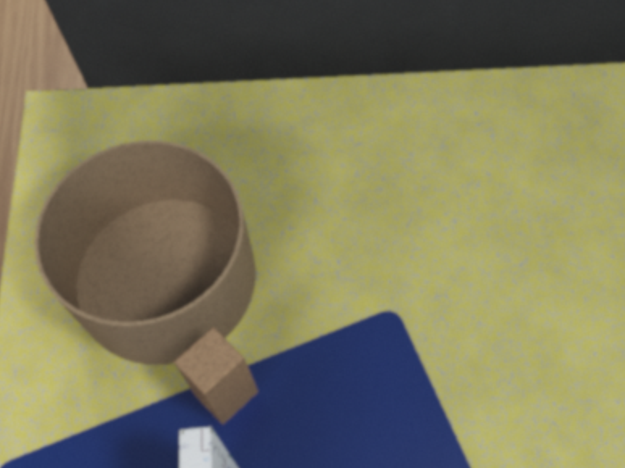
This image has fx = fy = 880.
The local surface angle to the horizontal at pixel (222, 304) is 89 degrees.
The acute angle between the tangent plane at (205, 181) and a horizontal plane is 89 degrees.
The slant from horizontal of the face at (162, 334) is 89 degrees.
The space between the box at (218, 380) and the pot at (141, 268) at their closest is 1.5 cm.
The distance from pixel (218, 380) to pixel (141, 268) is 13.2 cm.
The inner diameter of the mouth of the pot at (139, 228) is 11.4 cm.
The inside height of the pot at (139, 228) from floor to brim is 7.1 cm.
